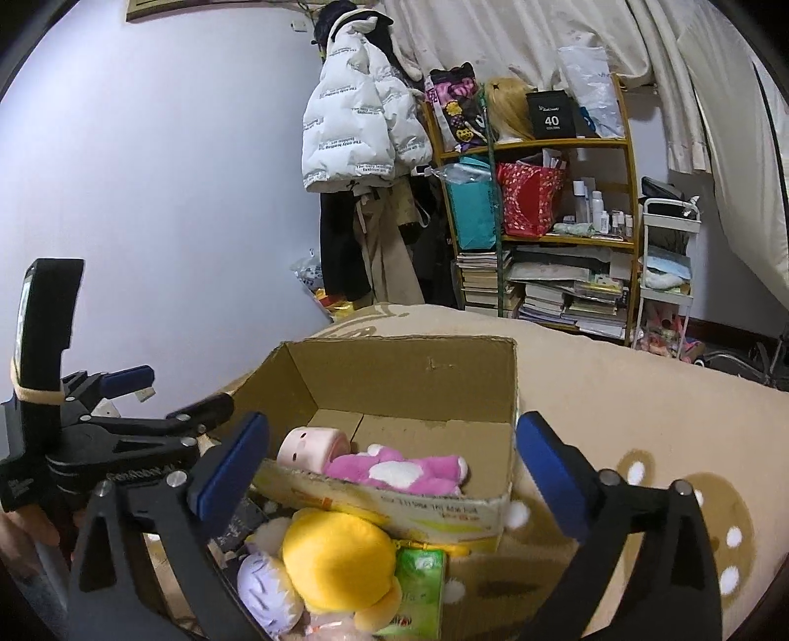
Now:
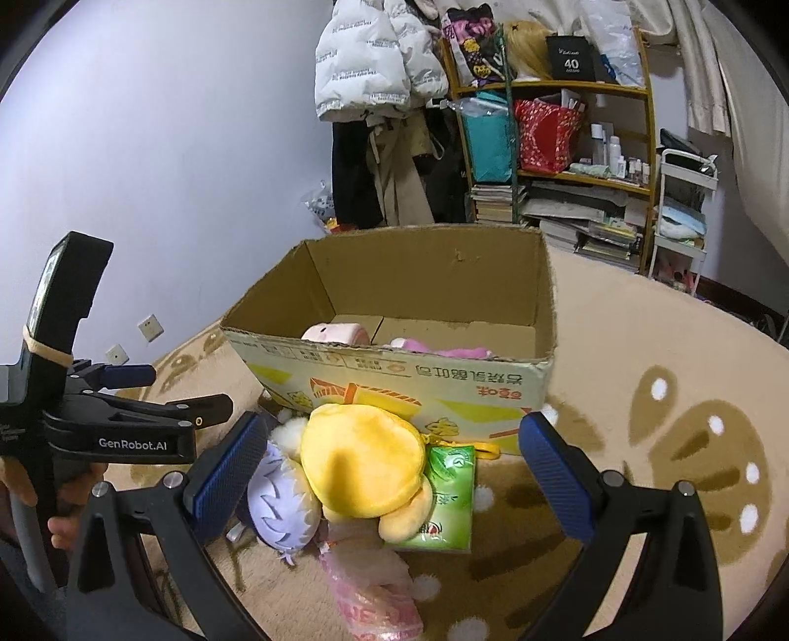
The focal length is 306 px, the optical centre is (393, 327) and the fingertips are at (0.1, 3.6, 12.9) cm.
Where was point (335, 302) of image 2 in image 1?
[316, 397]
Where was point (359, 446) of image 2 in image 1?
[335, 551]
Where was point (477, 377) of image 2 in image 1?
[436, 508]
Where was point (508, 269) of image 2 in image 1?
[480, 375]
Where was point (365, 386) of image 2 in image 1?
[339, 501]
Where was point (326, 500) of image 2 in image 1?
[306, 597]
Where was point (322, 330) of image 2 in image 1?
[301, 436]
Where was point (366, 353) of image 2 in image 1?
[336, 483]
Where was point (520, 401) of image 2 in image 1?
[480, 522]
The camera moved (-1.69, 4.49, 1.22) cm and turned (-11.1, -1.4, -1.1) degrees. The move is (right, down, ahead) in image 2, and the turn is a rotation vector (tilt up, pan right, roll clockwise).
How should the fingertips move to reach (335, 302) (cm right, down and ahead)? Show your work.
Match in image 1: (316, 397)
Lens distortion: too large to triangulate
Depth ≈ 36.4 cm
Right of the camera ≈ -7.1 cm
Down from the camera ≈ -3.1 cm
From the fingertips = (right, down, depth) - fingertips = (-7.1, -3.1, 36.4) - (0.1, 3.6, 12.9) = (-7.2, -6.7, 23.5) cm
Is that point where the fingertips would close? no
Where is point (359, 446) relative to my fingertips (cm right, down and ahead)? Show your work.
Match in image 1: (335, 551)
Lens distortion: too large to triangulate
Depth ≈ 17.6 cm
Right of the camera ≈ -2.1 cm
Down from the camera ≈ 7.3 cm
From the fingertips = (right, down, depth) - fingertips = (-2.1, 7.3, 17.6) - (0.1, 3.6, 12.9) = (-2.2, 3.7, 4.7) cm
Is that point where the fingertips would close? no
